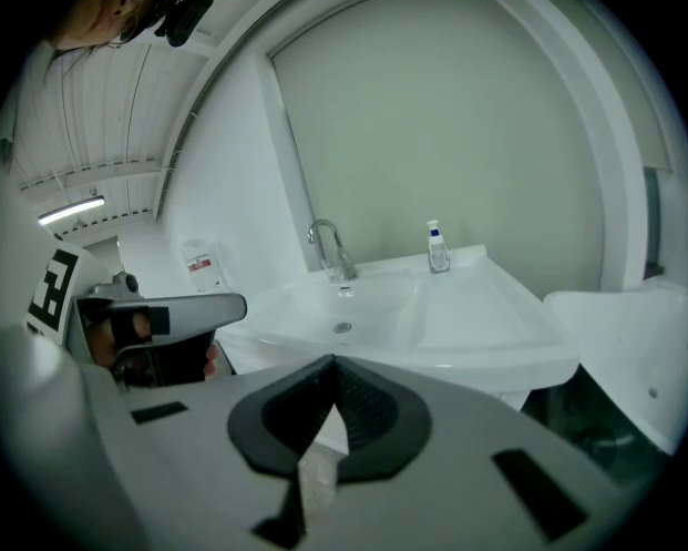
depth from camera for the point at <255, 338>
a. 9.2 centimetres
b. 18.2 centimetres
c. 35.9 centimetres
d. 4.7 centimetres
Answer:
c
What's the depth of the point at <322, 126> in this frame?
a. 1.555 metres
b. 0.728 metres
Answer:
b
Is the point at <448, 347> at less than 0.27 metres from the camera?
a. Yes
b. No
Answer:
a
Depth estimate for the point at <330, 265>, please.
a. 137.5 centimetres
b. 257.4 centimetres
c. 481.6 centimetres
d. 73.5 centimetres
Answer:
d
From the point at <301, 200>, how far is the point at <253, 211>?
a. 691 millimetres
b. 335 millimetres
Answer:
b
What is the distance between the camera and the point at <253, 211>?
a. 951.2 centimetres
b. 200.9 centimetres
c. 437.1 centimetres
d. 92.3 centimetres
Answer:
d
